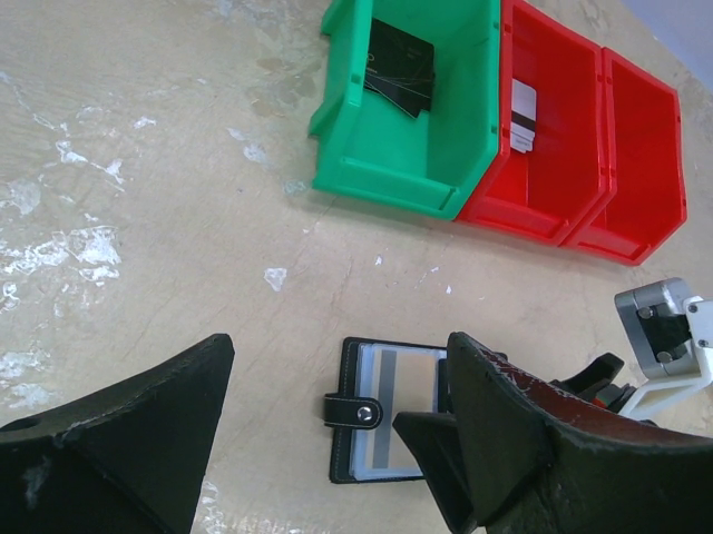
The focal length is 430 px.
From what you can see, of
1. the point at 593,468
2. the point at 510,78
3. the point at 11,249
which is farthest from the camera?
the point at 510,78

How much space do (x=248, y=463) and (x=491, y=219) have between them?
25.9cm

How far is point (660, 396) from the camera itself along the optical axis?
20.8cm

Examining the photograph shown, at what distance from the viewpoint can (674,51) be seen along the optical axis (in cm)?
60.1

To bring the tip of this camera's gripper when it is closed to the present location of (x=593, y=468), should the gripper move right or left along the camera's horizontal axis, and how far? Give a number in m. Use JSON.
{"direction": "right", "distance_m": 0.040}

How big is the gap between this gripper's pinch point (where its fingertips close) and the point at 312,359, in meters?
0.17

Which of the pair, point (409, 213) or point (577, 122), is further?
point (577, 122)

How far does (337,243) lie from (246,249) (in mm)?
69

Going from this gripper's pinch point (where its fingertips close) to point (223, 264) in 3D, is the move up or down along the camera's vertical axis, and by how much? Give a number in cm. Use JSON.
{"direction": "up", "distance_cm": 2.9}

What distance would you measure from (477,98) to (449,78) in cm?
5.2

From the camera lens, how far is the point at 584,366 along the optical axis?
43.6 centimetres

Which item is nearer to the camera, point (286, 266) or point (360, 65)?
point (360, 65)

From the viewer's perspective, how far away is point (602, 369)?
242 mm

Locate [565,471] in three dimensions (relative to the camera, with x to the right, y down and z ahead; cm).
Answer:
(3.1, 3.1, 6.6)

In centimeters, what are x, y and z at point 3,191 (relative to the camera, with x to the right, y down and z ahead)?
(-20.5, -4.5, 24.5)

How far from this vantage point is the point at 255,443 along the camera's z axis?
0.29 meters

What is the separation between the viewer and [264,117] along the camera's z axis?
320mm

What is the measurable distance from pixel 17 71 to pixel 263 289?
0.641ft

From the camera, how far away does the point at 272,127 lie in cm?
32.2

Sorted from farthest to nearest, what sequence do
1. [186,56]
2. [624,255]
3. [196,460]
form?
[624,255] > [186,56] > [196,460]

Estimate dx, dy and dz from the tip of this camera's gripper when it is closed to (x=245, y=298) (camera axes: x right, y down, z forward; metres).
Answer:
(-0.072, -0.006, 0.149)

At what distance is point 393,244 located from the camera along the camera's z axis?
1.166 ft

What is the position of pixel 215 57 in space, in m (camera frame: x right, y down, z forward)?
(-0.105, -0.154, 0.309)

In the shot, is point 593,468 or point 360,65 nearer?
point 593,468

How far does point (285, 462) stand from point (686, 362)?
24.0 cm

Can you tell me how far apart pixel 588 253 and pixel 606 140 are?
0.352 ft

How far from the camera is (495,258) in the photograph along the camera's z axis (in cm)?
40.1
